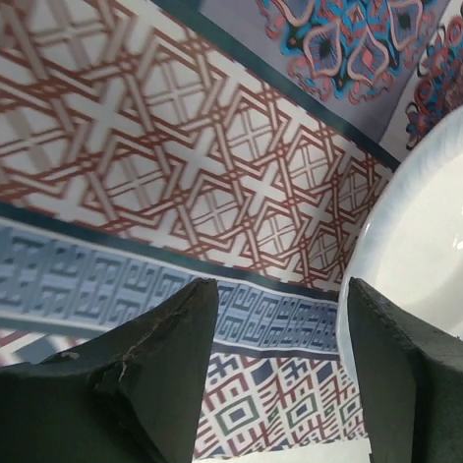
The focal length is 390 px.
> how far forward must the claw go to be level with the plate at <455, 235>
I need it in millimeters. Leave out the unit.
102
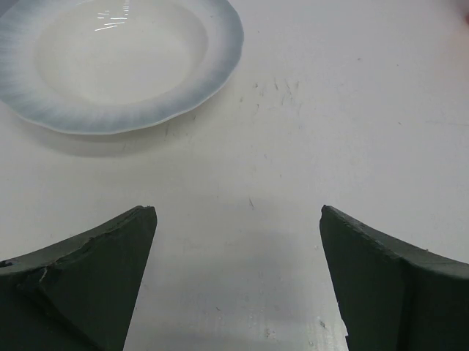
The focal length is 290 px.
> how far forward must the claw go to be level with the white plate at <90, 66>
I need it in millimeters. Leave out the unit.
165
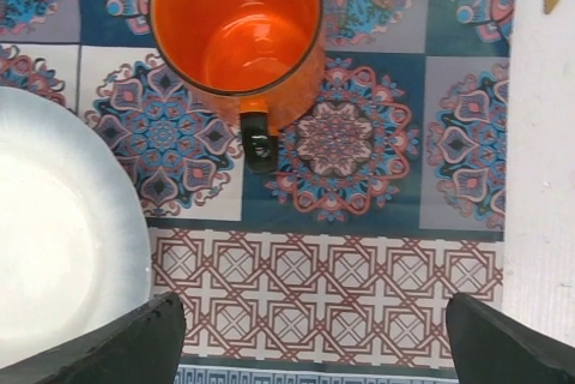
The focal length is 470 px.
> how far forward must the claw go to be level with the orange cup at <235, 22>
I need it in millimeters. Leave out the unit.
219
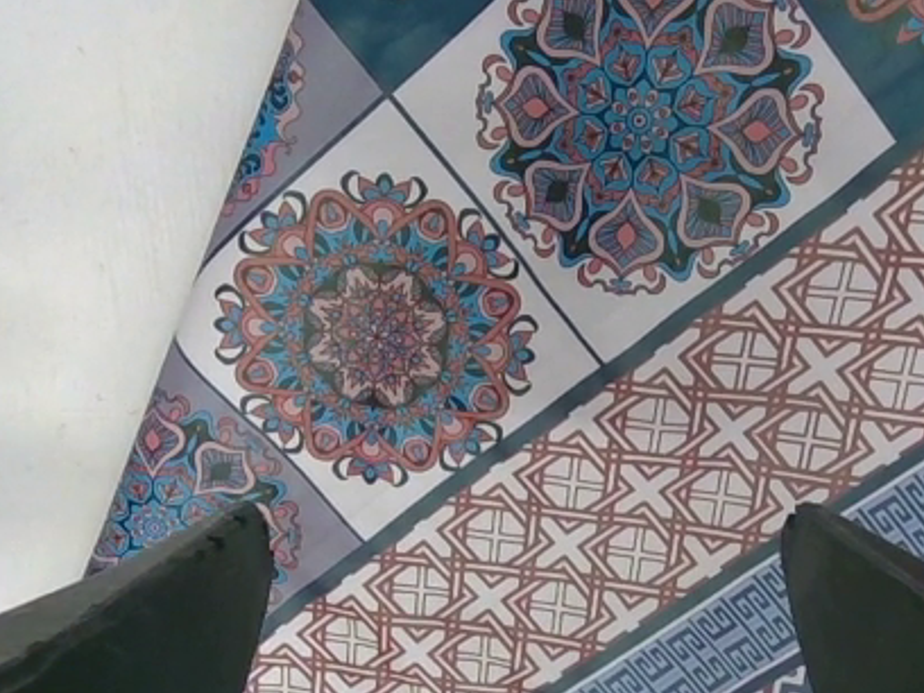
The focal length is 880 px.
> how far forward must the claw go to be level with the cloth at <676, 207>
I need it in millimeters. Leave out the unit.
155
